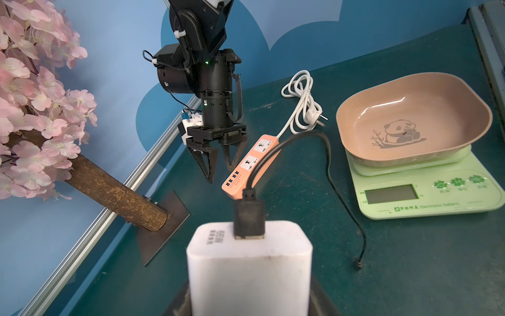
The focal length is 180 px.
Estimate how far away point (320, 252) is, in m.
0.246
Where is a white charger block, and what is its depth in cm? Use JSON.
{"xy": [250, 277], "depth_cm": 6.4}
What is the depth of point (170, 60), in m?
0.272
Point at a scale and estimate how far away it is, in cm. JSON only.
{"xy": [444, 186], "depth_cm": 20.8}
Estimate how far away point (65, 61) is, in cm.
29.3
